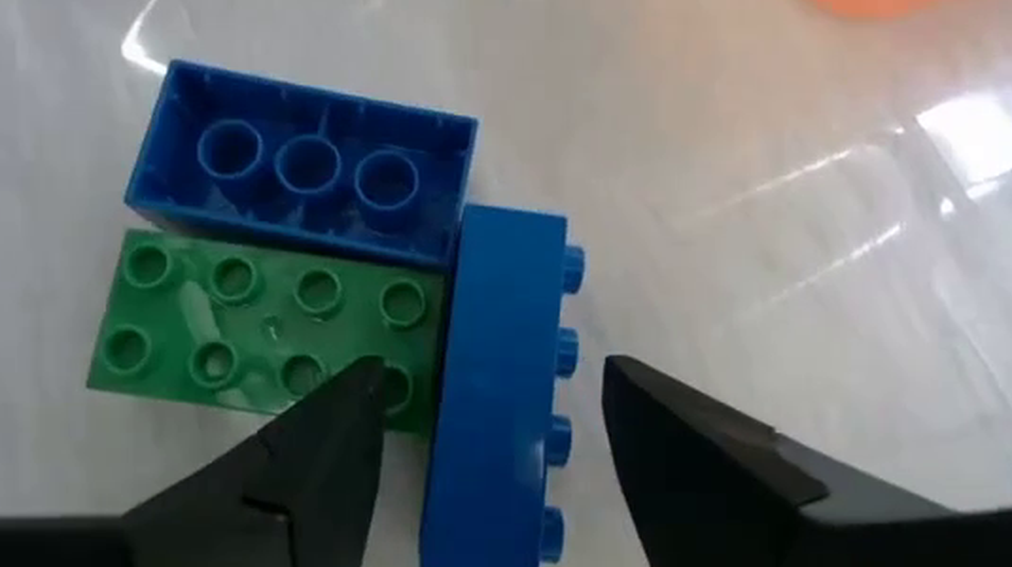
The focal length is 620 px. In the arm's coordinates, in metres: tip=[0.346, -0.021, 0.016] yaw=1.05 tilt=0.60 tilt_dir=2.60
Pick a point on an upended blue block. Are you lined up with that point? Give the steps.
Upended blue block: pixel (494, 394)
Where the gripper would land if lowered vertically: (509, 387)
Offset right in the image ≈ -0.003 m
Offset up in the image ≈ -0.002 m
Image right, in the arm's axes = (cos(yaw), sin(yaw)) = (cos(1.05), sin(1.05)) = (0.498, 0.867)
Image up, in the arm's axes = (-sin(yaw), cos(yaw)) = (-0.867, 0.498)
Move = offset right * image right + offset up * image up = -0.003 * (0.498, 0.867) + (-0.002) * (-0.867, 0.498) = (0.000, -0.004) m
Target = tip + move = (0.346, -0.021) + (0.000, -0.004) = (0.346, -0.025) m
Distance to move = sqrt(0.000^2 + (-0.004)^2) = 0.004 m
Lined up (within 0.02 m)? 0.004 < 0.02, so yes
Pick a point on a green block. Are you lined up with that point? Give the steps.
Green block: pixel (244, 327)
Where the gripper would land if lowered vertically: (509, 387)
Offset right in the image ≈ -0.051 m
Offset up in the image ≈ 0.012 m
Image right, in the arm's axes = (cos(yaw), sin(yaw)) = (cos(1.05), sin(1.05)) = (0.498, 0.867)
Image up, in the arm's axes = (-sin(yaw), cos(yaw)) = (-0.867, 0.498)
Move = offset right * image right + offset up * image up = -0.051 * (0.498, 0.867) + 0.012 * (-0.867, 0.498) = (-0.036, -0.038) m
Target = tip + move = (0.346, -0.021) + (-0.036, -0.038) = (0.310, -0.059) m
Distance to move = sqrt((-0.036)^2 + (-0.038)^2) = 0.052 m
Lined up (within 0.02 m)? 0.052 >= 0.02, so no
